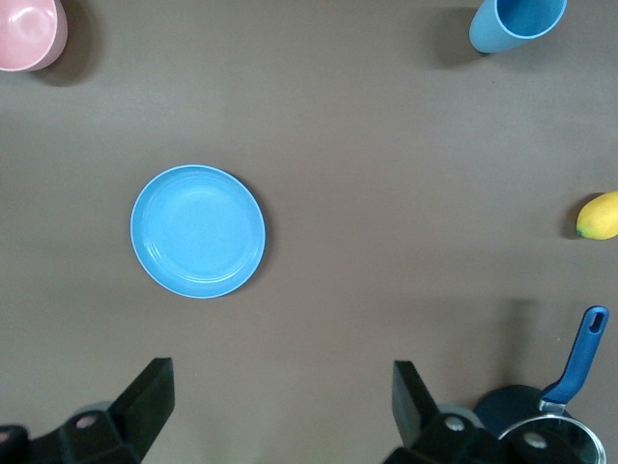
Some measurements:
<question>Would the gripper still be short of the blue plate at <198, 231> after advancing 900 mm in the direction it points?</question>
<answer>No.</answer>
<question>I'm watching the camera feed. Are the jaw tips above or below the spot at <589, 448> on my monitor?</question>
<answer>Above.</answer>
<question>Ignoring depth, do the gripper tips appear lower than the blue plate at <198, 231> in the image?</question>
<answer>Yes.</answer>
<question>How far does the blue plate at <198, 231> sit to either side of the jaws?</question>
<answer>Left: 0.155 m.</answer>
